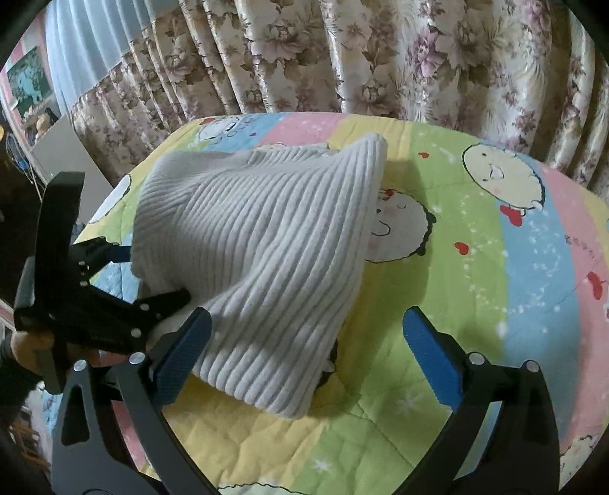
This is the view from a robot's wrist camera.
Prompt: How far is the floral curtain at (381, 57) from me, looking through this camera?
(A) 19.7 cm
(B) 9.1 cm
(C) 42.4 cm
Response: C

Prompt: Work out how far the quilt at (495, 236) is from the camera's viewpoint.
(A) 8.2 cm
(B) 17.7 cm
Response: B

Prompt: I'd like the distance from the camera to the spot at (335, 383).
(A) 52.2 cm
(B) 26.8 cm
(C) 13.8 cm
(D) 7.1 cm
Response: C

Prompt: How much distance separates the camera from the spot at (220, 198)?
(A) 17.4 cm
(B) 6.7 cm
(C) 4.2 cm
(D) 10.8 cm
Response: A

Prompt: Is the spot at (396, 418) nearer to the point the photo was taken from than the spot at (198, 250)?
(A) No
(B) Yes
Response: B

